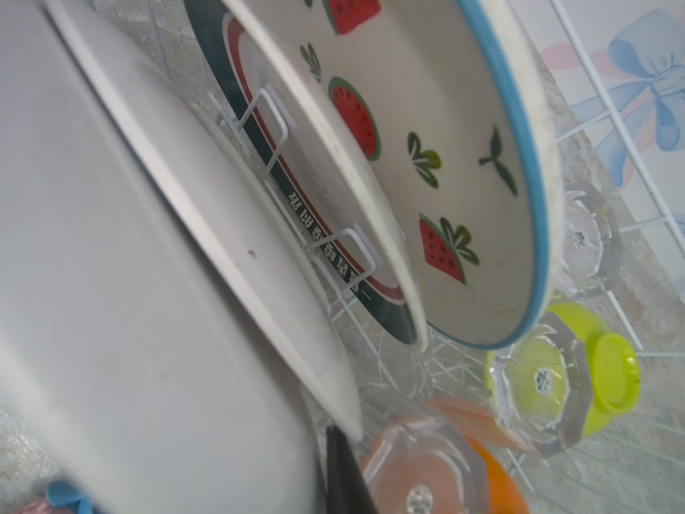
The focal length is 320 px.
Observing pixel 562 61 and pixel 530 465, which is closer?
pixel 530 465

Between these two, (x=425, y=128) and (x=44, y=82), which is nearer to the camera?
(x=44, y=82)

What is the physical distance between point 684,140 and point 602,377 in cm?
31.4

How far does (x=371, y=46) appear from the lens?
0.275ft

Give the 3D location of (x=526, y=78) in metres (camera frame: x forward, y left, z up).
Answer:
(0.066, -0.034, 0.031)

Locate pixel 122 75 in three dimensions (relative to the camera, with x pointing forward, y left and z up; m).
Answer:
(0.060, 0.044, 0.034)

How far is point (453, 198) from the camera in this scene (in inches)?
3.61

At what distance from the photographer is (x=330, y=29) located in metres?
0.091

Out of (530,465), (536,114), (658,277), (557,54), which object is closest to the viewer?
(536,114)

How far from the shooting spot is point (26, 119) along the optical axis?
0.042m

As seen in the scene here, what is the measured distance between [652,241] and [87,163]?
0.608 m

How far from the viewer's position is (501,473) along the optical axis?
0.220 m

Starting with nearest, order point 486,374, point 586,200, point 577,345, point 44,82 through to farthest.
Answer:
point 44,82
point 486,374
point 577,345
point 586,200

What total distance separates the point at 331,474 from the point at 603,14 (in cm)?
50.8

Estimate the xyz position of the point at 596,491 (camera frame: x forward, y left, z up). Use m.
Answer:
(0.356, -0.253, -0.222)

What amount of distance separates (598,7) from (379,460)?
1.589ft

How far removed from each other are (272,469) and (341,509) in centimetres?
1.7

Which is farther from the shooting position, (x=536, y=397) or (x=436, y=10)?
(x=536, y=397)

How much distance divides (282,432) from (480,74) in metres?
0.077

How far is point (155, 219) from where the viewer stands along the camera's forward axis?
0.055 m

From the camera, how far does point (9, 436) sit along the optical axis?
6.07 inches

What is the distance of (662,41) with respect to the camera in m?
0.375

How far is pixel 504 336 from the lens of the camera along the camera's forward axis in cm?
11.1
